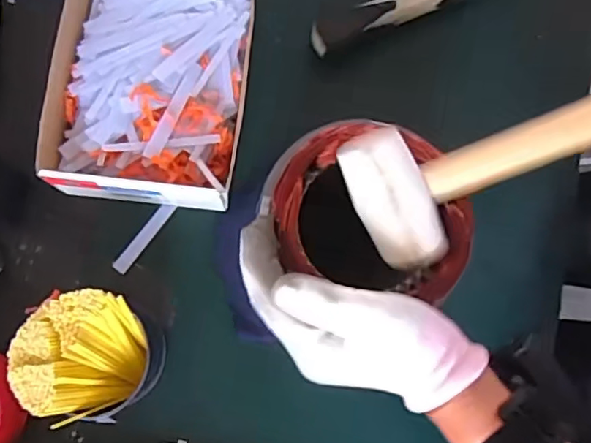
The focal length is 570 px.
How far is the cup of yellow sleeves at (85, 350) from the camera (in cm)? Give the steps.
Opposite edges: (5, 359), (163, 359)
Actual size ≈ 13.8 cm
Size in pixels = 163 − 5 = 158 px
Depth = focal length × actual size ÷ size in pixels = 570 × 13.8 ÷ 158 = 49.8 cm
